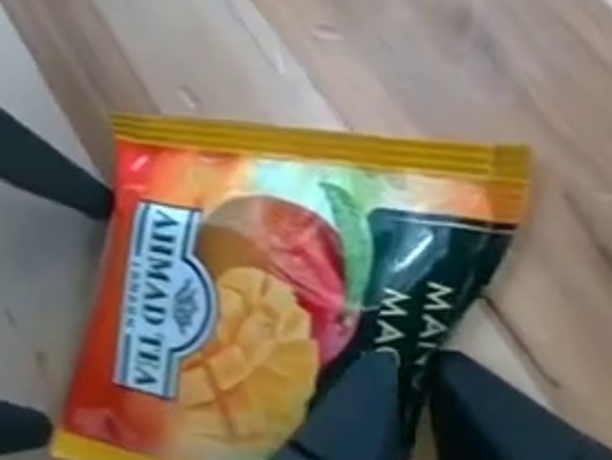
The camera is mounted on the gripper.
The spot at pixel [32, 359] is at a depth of 0.140 m.
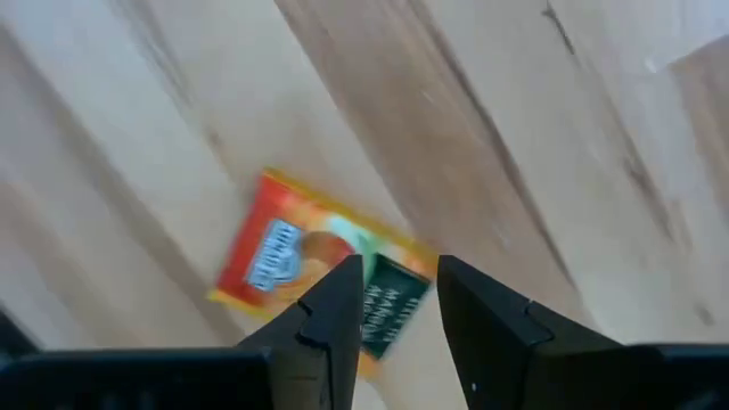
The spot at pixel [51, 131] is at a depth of 0.144 m.
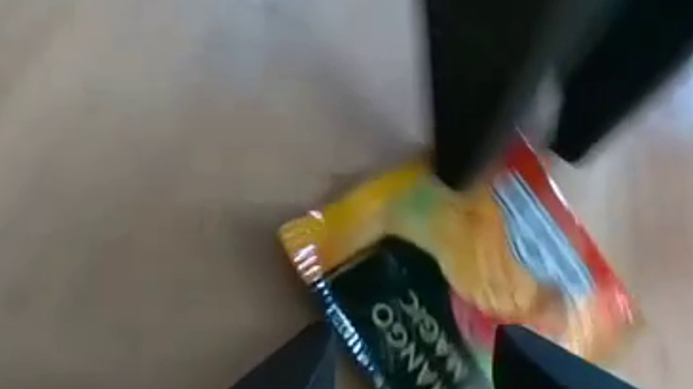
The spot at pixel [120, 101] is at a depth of 0.095 m.
